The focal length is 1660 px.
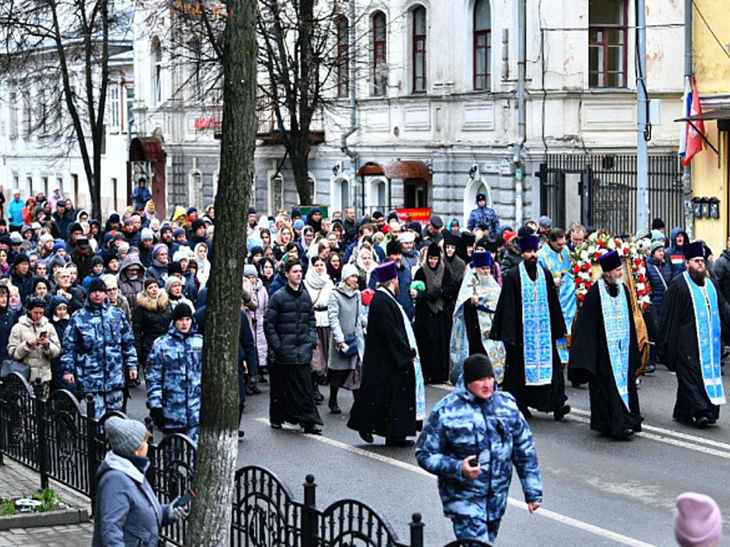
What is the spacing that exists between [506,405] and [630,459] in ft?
17.9

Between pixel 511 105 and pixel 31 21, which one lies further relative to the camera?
pixel 31 21

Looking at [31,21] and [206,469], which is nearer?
[206,469]

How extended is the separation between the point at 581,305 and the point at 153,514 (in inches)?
356

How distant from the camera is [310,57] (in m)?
36.2

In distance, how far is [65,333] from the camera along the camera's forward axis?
15.2 meters

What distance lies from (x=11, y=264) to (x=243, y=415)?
17.6 feet

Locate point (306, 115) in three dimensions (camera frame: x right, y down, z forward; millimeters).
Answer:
(-1242, -3379, 35621)

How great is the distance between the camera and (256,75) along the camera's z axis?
911 cm

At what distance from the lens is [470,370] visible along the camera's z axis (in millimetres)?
9155

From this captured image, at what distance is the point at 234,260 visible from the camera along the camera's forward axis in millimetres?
9115

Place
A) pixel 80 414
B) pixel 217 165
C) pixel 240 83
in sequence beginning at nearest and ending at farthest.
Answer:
pixel 240 83
pixel 80 414
pixel 217 165

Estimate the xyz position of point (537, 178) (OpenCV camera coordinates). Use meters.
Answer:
(3.46, -1.91, 33.35)

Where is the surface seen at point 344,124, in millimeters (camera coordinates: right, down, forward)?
(-505, -3659, 40921)

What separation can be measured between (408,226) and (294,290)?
945 centimetres

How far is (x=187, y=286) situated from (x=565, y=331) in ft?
17.6

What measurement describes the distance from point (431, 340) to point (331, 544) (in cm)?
1036

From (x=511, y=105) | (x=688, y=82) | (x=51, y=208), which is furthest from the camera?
(x=51, y=208)

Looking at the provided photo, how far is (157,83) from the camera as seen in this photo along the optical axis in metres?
52.8

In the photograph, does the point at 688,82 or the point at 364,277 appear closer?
the point at 364,277

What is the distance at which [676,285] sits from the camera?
53.2ft

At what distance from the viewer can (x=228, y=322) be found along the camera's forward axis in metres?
9.16

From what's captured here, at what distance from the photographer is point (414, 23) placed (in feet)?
124
